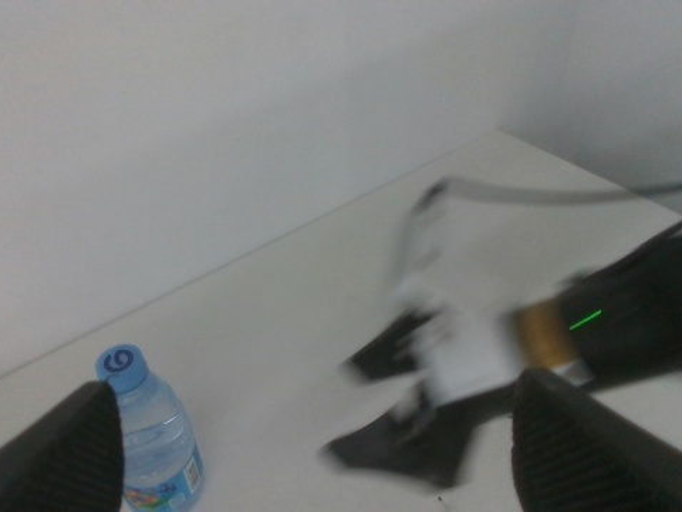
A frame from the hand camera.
Input: What's the distance from the claw tips to the bottle @ (162, 471)?
Output: 0.386m
